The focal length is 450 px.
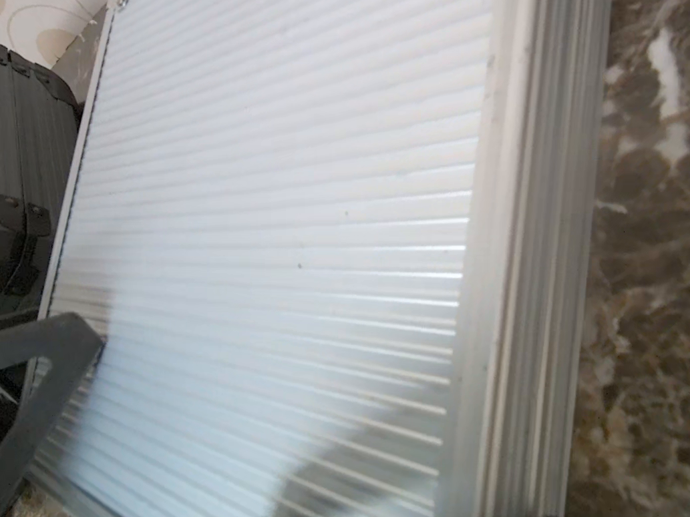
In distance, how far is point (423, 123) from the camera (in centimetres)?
9.5

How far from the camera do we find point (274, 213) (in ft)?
0.395

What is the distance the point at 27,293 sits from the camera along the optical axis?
0.293m

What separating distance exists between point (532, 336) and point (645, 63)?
0.098 metres

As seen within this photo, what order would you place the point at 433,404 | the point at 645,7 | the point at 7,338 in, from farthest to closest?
the point at 7,338, the point at 645,7, the point at 433,404

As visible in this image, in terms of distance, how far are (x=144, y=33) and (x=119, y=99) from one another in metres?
0.027

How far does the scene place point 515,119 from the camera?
8.1 cm

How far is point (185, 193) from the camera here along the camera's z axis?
152 mm

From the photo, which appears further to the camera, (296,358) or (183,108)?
(183,108)

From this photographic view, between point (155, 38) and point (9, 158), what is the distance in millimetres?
179

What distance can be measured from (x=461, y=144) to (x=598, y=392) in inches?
3.06

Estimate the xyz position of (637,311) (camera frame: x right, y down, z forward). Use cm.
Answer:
(8.0, 1.3, 11.3)

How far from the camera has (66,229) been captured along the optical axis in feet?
0.684

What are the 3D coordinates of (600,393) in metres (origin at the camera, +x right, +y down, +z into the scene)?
(0.071, 0.035, 0.115)

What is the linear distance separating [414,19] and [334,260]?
54 millimetres

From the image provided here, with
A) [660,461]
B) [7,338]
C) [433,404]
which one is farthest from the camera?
[7,338]

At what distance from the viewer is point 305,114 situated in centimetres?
12.1

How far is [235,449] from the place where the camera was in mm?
110

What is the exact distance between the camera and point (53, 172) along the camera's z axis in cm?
32.9

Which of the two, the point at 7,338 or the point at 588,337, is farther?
the point at 7,338

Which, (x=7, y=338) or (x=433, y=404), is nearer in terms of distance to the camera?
(x=433, y=404)

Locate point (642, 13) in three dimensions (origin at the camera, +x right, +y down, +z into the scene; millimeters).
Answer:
(90, -69, 131)

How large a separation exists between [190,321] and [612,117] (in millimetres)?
137
